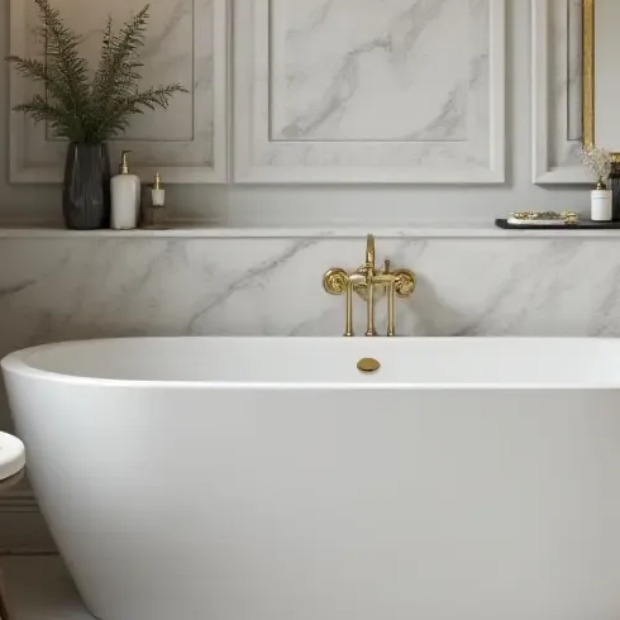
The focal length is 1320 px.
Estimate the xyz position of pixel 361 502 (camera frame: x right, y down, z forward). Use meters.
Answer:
(0.12, 0.43, 3.02)

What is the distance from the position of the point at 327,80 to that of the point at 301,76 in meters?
0.08

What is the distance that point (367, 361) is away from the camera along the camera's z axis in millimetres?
3701

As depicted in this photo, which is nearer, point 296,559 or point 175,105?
point 296,559

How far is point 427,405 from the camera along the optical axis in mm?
2954

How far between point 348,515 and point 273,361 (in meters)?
0.80

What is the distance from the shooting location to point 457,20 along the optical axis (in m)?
3.87

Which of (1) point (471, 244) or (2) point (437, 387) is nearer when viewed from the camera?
(2) point (437, 387)

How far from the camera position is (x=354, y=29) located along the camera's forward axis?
153 inches

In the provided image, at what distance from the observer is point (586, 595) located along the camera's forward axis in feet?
10.1

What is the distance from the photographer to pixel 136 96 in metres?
3.90

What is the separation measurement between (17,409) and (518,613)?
1.28 metres

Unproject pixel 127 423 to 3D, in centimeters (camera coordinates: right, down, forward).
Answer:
(-41, 25, 303)

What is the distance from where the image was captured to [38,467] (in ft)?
10.5

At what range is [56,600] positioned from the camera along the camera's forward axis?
3537mm

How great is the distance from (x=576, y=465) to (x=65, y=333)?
1617 millimetres

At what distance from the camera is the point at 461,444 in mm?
2968

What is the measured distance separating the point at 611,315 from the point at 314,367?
34.3 inches

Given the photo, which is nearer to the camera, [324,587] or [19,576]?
[324,587]

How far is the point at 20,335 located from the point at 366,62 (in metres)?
1.29

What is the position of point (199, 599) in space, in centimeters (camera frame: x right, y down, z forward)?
(-26, 67, 317)
